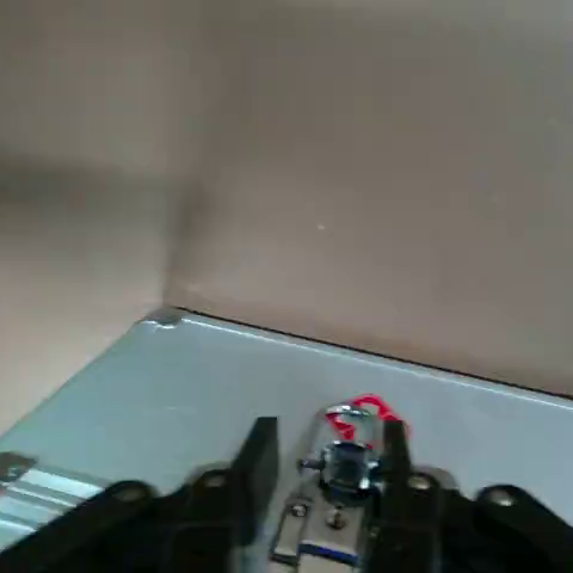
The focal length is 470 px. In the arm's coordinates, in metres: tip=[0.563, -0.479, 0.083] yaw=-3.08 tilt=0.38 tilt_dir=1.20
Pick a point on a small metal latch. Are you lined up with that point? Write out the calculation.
Small metal latch: pixel (347, 466)
Going straight down, the gripper lands at: (330, 443)
Gap right in the picture: about 0.007 m
Gap up in the picture: about -0.001 m
Picture right, in the arm's axes = (cos(yaw), sin(yaw)) = (cos(-3.08), sin(-3.08)) = (-0.998, -0.062)
Picture up, in the arm's axes = (-sin(yaw), cos(yaw)) = (0.062, -0.998)
Move = gap right * picture right + gap up * picture up = 0.007 * (-0.998, -0.062) + (-0.001) * (0.062, -0.998) = (-0.007, 0.001) m
New position = tip + move = (0.563, -0.479) + (-0.007, 0.001) = (0.556, -0.478) m
Length of the move = sqrt((-0.007)^2 + 0.001^2) = 0.007 m
Lined up (within 0.02 m)? 0.007 < 0.02, so yes
